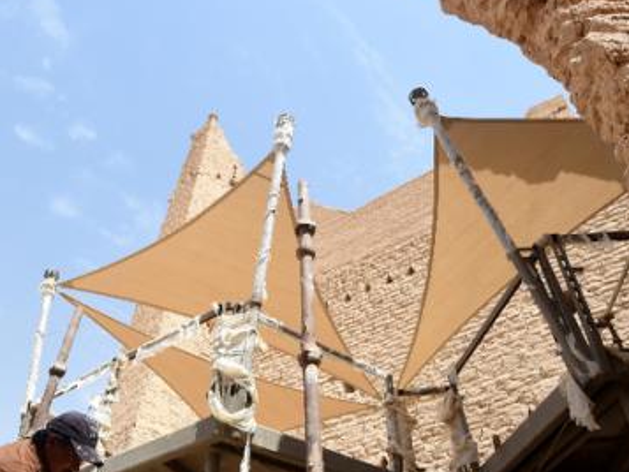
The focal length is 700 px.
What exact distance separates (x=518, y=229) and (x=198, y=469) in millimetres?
3707

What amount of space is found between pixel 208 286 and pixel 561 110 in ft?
38.8

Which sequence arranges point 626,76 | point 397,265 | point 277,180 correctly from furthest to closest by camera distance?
point 397,265, point 277,180, point 626,76

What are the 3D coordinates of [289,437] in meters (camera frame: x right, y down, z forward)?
(-0.17, 1.39, 4.85)

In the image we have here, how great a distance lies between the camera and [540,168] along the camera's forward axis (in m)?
6.33

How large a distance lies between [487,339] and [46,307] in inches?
267

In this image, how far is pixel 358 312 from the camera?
46.2 ft

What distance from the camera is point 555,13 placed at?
10.6 ft

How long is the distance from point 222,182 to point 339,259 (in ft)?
16.2

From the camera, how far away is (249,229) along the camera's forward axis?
765cm

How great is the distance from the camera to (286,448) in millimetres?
4738

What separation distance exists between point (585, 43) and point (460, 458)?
3.78 m

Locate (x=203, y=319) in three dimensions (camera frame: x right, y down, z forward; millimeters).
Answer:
(-886, 669, 5648)

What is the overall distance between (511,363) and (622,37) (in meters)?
7.96

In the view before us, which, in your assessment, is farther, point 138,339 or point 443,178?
point 138,339

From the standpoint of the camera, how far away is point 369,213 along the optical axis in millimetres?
17963

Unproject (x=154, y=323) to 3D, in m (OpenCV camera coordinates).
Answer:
(-3.32, 1.81, 14.69)

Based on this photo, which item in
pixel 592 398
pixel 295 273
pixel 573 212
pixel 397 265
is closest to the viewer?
pixel 592 398

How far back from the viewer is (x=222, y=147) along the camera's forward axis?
68.5 feet

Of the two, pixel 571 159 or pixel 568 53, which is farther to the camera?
pixel 571 159

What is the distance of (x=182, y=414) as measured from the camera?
13387mm

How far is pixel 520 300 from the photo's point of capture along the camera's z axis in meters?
11.0

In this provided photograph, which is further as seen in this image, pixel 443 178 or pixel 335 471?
pixel 443 178
